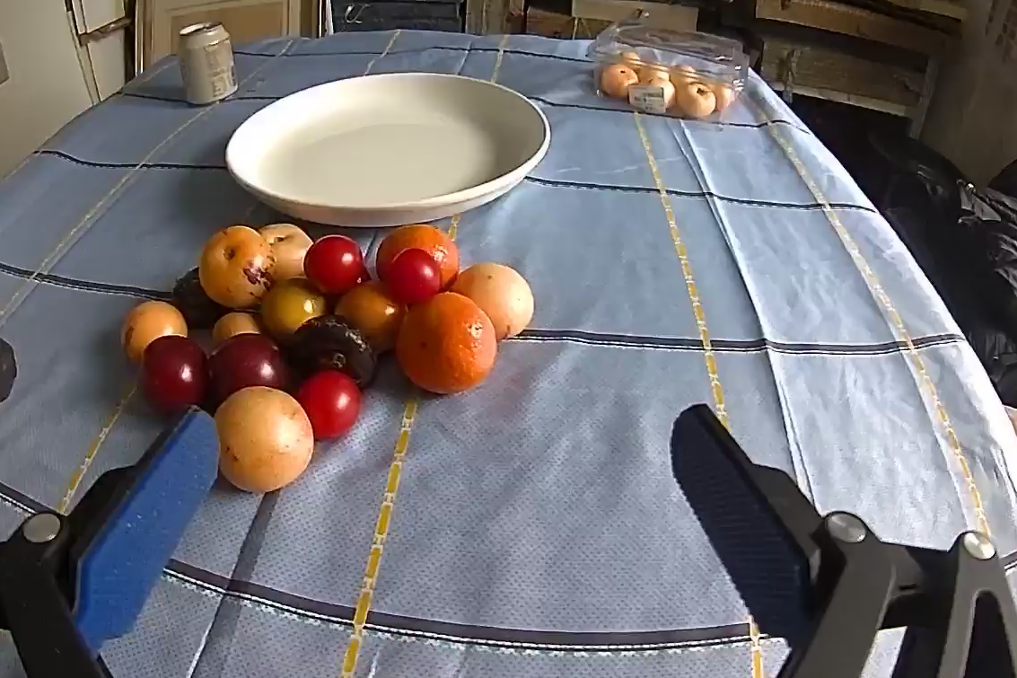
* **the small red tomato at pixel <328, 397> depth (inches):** 9.3
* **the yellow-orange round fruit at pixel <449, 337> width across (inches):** 1.9
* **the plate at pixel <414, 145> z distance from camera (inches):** 18.5
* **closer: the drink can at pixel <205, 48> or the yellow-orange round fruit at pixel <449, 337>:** yellow-orange round fruit
